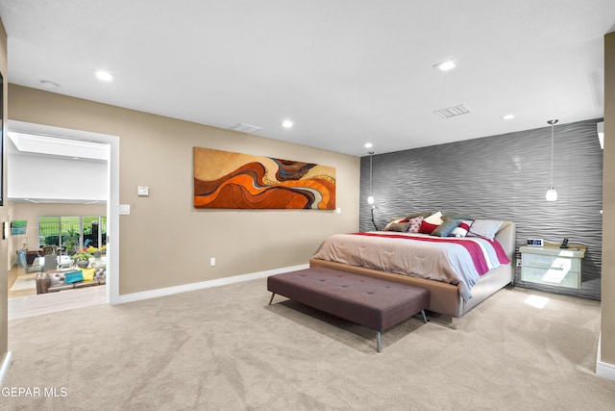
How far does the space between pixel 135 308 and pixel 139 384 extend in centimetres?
173

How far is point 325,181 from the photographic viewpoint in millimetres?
5988

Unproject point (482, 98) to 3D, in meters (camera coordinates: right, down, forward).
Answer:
(1.95, -1.18, 3.21)

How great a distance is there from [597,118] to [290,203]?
4594 millimetres

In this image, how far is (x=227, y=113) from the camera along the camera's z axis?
379 centimetres

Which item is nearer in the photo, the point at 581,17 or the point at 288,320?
the point at 581,17

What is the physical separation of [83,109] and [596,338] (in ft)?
18.9

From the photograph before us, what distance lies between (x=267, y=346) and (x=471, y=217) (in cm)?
408

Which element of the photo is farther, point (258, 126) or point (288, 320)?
point (258, 126)

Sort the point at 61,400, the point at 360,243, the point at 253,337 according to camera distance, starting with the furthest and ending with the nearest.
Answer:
the point at 360,243, the point at 253,337, the point at 61,400

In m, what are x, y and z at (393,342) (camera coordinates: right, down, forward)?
(0.76, 1.21, 2.57)

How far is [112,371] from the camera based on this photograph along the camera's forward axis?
2.08 meters

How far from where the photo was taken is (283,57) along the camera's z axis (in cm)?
239

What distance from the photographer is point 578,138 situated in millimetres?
3982

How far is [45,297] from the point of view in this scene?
3896 mm

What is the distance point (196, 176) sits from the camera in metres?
4.20

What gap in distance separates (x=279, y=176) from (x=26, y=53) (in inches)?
135

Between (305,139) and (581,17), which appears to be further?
(305,139)

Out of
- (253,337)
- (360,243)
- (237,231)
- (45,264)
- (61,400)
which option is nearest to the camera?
(61,400)

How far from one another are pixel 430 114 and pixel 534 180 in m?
2.10

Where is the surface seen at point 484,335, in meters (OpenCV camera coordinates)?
(1.67, 1.22, 2.72)

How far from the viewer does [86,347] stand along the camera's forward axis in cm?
244

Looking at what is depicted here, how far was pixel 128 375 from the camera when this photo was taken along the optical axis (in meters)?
2.02
